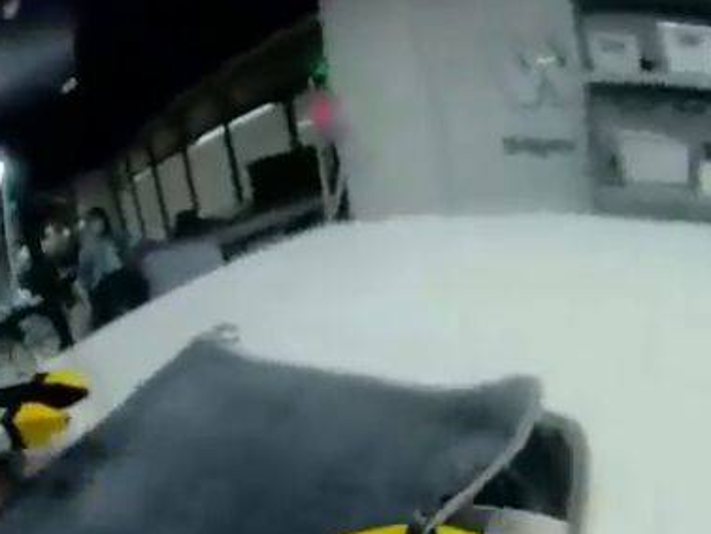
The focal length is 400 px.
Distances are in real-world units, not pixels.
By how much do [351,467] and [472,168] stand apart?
290.1cm

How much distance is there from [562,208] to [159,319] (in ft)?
9.126

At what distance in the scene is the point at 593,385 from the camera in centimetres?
22.1

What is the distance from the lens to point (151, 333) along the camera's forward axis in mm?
565

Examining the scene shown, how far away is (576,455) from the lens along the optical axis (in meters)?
0.163

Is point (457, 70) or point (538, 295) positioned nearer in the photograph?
point (538, 295)

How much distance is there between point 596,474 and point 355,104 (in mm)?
3142

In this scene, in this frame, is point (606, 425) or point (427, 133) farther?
point (427, 133)

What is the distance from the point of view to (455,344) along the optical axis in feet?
1.055

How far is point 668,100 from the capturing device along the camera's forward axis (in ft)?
6.404

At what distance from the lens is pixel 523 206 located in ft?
9.120

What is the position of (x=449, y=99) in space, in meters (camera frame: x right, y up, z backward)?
(0.637, 1.253, -2.695)

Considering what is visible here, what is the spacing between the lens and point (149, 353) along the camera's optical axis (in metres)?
0.471

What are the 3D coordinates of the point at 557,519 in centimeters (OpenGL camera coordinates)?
(8.4, -10.4, -12.7)

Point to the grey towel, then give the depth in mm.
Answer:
[204, 489], 183 mm

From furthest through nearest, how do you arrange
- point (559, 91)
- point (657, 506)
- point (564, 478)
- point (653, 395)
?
1. point (559, 91)
2. point (653, 395)
3. point (564, 478)
4. point (657, 506)

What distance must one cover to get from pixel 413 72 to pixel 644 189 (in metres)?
1.768

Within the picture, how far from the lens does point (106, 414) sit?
1.066 feet
